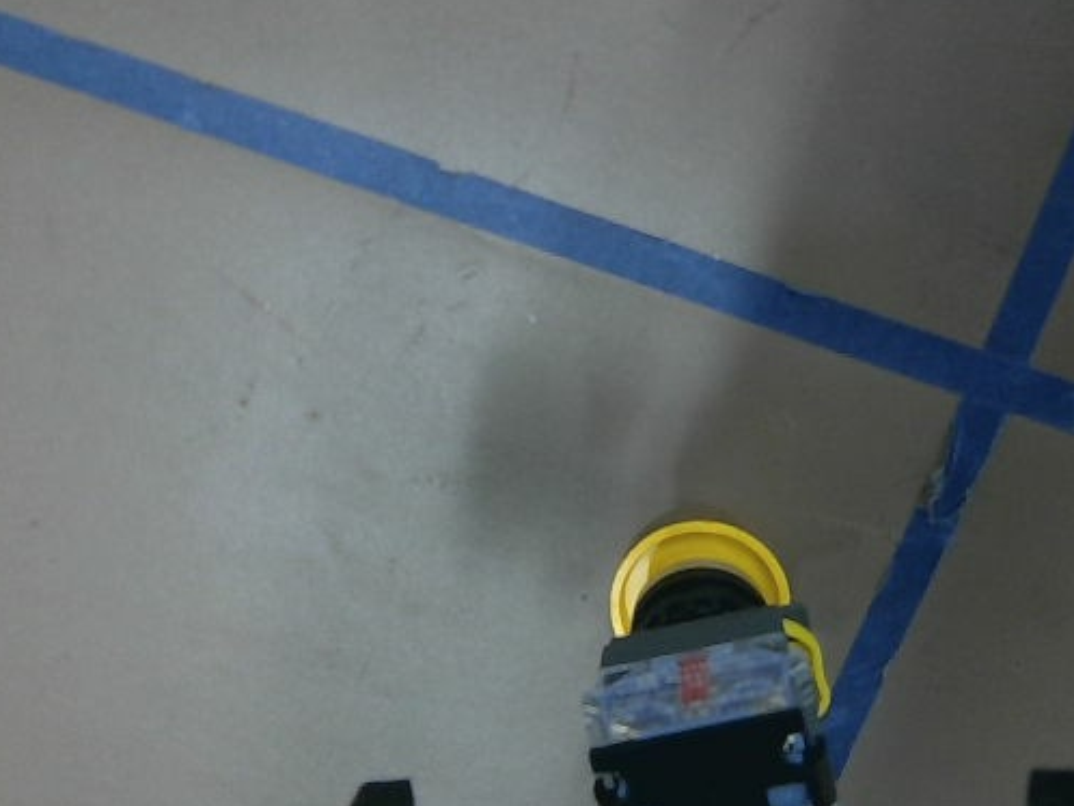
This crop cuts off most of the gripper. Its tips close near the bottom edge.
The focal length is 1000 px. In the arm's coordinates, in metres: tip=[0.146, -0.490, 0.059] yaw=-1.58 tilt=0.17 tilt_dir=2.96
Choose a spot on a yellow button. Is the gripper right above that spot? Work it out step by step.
Yellow button: pixel (706, 727)
Where the gripper would land: (712, 796)
Gap right in the image: about -0.001 m
Gap up in the image: about 0.019 m
Image right, in the arm's axes = (cos(yaw), sin(yaw)) = (cos(-1.58), sin(-1.58)) = (-0.009, -1.000)
Image up, in the arm's axes = (-sin(yaw), cos(yaw)) = (1.000, -0.009)
Move = gap right * image right + gap up * image up = -0.001 * (-0.009, -1.000) + 0.019 * (1.000, -0.009) = (0.019, 0.001) m
Target = tip + move = (0.146, -0.490) + (0.019, 0.001) = (0.165, -0.489) m
Distance to move = sqrt(0.019^2 + 0.001^2) = 0.019 m
Lined up (within 0.02 m)? 0.019 < 0.02, so yes
